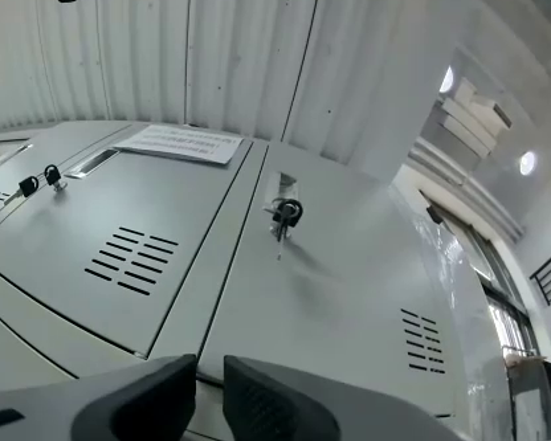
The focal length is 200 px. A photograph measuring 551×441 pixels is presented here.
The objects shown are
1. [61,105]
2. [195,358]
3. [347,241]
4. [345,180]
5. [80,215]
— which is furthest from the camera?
[61,105]

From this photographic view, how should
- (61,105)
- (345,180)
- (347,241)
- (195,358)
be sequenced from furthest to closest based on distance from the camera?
(61,105), (345,180), (347,241), (195,358)

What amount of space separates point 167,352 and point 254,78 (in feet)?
4.978

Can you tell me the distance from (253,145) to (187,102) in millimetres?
1270

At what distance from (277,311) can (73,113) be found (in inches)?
93.46

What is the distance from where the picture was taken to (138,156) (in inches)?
10.48

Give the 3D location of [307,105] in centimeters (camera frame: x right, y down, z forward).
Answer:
(24.2, -76.0, 132.6)

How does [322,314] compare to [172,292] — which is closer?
[172,292]

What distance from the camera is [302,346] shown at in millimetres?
131

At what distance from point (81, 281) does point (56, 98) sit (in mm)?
2420

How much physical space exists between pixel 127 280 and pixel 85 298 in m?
0.037

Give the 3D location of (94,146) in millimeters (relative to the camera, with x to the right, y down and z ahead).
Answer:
(-317, -159, 271)

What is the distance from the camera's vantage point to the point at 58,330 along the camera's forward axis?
6.9 cm

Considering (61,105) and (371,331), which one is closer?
(371,331)

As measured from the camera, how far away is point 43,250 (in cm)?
10.3

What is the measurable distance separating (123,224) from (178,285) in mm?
93

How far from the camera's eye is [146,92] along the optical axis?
3.986ft

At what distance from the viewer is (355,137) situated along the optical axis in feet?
4.658

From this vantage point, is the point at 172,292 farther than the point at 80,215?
No

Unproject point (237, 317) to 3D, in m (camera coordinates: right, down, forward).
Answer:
(-0.024, 0.069, 0.131)

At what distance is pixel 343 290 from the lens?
0.607 feet

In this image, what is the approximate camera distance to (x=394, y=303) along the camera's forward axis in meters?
0.195

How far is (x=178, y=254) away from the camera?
15.4 centimetres
